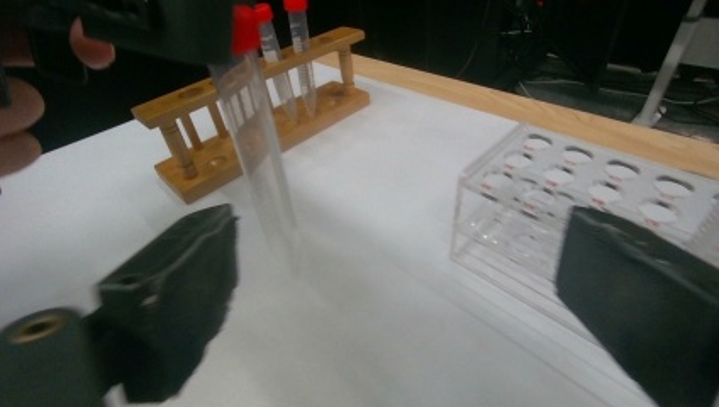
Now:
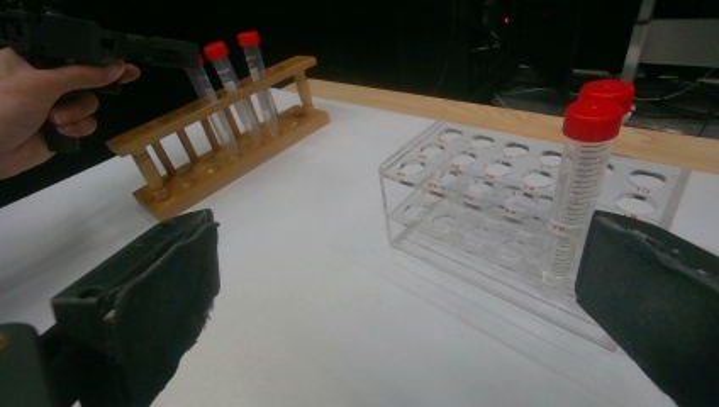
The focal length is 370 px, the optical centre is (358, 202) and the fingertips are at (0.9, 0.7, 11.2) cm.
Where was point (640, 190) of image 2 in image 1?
out of view
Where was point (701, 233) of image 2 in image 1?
out of view
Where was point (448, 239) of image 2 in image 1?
[526, 264]
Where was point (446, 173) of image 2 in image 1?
[538, 190]
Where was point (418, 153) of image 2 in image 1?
[502, 161]
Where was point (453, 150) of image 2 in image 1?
[544, 161]
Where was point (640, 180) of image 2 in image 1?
out of view
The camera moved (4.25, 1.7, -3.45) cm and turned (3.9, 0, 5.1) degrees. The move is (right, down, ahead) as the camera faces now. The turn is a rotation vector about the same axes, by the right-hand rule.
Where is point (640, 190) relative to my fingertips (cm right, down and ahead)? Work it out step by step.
Match in image 1: out of view, so can't triangulate
Estimated depth ≈ 18.9 cm
Right of the camera = (x - centre x) * depth / focal length = (640 - 358) * 18.9 / 370 = 14.4 cm
Down from the camera = (y - centre y) * depth / focal length = (190 - 202) * 18.9 / 370 = -0.6 cm
Offset = (right, down, depth) - fingertips = (14.4, -0.6, 18.9) - (0.9, 0.7, 11.2) = (13.5, -1.3, 7.7) cm
Between the fingers? no
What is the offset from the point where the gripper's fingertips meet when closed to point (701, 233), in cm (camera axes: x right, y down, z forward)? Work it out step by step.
Match in image 1: out of view, so can't triangulate
Estimated depth ≈ 24.8 cm
Right of the camera ≈ 23.2 cm
Down from the camera ≈ 2.1 cm
Offset = (right, down, depth) - fingertips = (23.2, 2.1, 24.8) - (0.9, 0.7, 11.2) = (22.3, 1.4, 13.6) cm
Between the fingers? no
